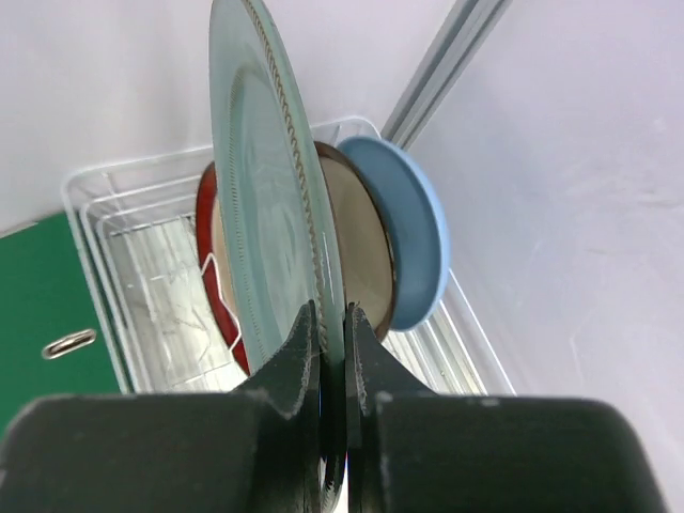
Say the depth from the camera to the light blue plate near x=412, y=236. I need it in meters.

0.370 meters.

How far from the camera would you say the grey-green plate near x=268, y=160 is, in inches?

8.1 inches.

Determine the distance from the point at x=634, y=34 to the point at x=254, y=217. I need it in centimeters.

27.8 centimeters.

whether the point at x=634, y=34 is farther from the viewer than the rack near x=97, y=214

No.

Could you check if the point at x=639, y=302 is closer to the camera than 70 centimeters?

Yes.

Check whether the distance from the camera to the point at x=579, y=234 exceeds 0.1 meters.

Yes.

